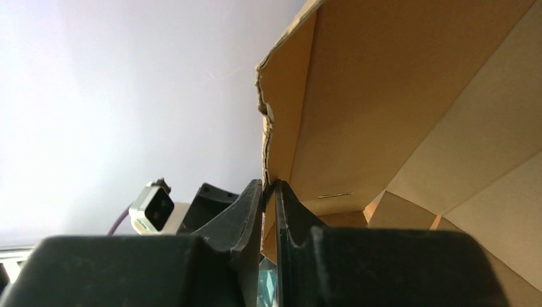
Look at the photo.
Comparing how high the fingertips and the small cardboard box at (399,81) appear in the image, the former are lower.
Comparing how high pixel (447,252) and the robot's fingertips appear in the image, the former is lower.
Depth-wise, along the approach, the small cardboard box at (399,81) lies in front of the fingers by 5.0cm.
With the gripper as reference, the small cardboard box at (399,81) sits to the right.
